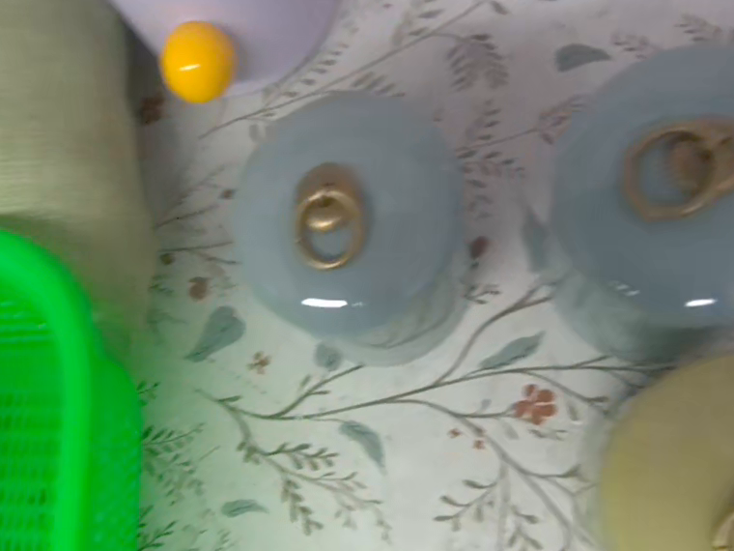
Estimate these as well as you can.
Operator: Is the point at (551, 6) located more distant from the camera compared to the point at (71, 254)? True or false?
Robot: true
Operator: What's the depth to the point at (216, 108)? Tell me briefly.
Robot: Looks like 347mm.
Operator: What depth does the camera see the point at (264, 93) at? Answer in a sentence.
Robot: The camera is 343mm from the point at (264, 93).
